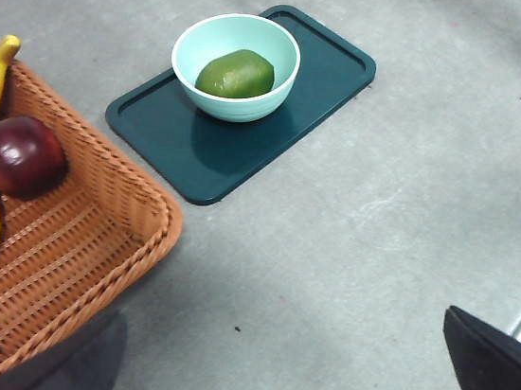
Q1. Suppose the apple gets nudged to the right in the picture; would it end up more centred?
A1. Yes.

Q2. Would the left arm have the shorter reach to the wicker basket @ (79,242), if arms stood at the photo's left and right edges?
A2. Yes.

Q3. For an arm entering from the left edge of the camera's view, which of the avocado or the apple is first in line?
A3. The apple.

